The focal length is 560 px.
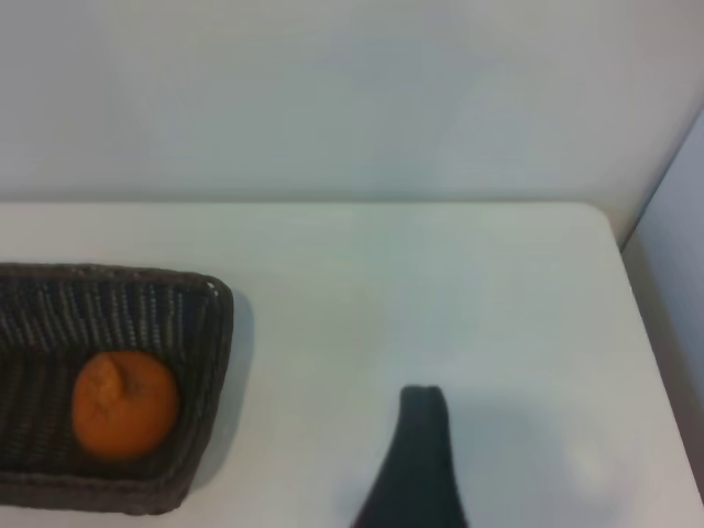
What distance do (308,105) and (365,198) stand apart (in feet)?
0.519

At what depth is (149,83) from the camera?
60.0 centimetres

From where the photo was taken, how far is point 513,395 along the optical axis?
555mm

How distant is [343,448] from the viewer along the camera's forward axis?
52.2cm

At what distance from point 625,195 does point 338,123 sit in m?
0.377

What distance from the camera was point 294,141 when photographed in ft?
2.161

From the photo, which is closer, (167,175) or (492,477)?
(492,477)

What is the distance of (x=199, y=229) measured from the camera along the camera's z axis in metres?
0.713

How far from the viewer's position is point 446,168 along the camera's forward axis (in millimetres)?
689

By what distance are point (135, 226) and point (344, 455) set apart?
1.314 ft

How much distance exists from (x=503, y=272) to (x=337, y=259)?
0.196 metres

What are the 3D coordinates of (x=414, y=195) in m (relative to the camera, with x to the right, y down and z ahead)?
(0.075, -0.073, 0.725)

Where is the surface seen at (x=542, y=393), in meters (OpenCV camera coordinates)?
(0.183, 0.139, 0.556)

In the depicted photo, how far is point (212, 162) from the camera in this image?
0.686 metres

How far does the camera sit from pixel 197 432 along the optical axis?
1.581 ft

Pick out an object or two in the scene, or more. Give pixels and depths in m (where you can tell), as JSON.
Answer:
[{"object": "orange", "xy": [124, 403], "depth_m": 0.498}, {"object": "basket", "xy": [216, 331]}]

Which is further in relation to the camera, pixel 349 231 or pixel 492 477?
pixel 349 231
